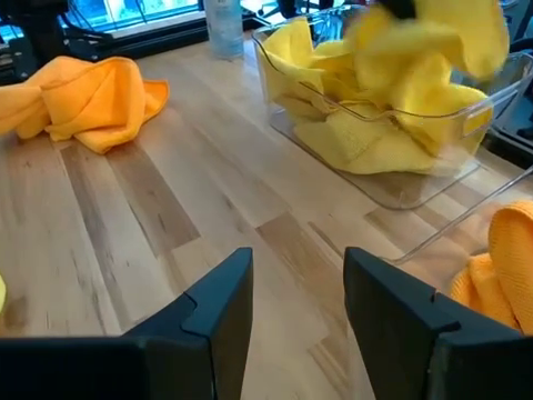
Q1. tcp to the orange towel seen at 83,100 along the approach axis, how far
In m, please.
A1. 0.357 metres

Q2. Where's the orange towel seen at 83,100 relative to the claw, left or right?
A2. Left

